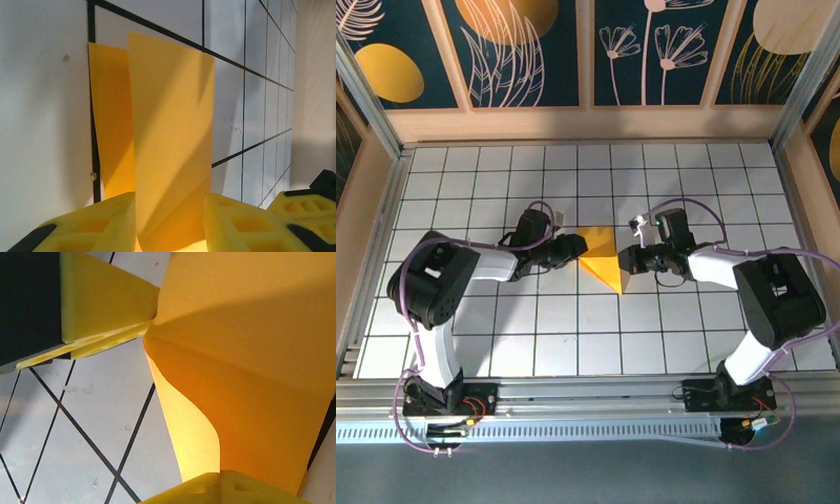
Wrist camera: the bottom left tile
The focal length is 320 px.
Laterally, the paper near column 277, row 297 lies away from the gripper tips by 2.4 centimeters right.
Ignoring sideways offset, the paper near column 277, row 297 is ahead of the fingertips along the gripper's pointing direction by 6.3 centimeters.
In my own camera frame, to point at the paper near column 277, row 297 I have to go up.
